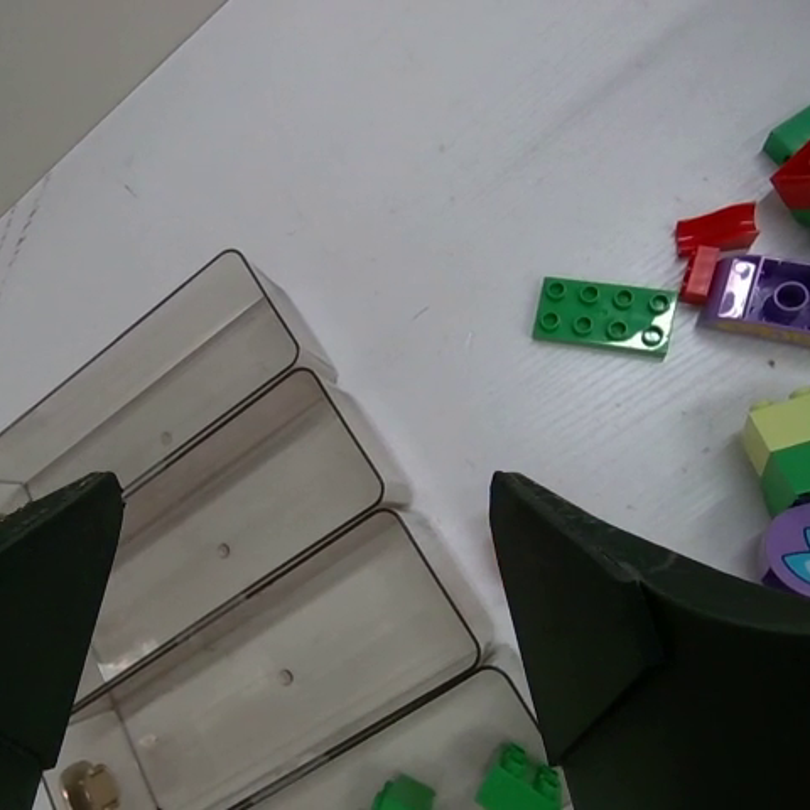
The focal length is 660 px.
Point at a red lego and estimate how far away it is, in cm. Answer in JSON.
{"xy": [728, 228], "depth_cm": 30.6}
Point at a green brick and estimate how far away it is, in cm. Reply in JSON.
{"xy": [581, 313], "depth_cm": 32.9}
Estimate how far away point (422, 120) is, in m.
0.386
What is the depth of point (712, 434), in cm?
30.7
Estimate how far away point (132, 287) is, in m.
0.439
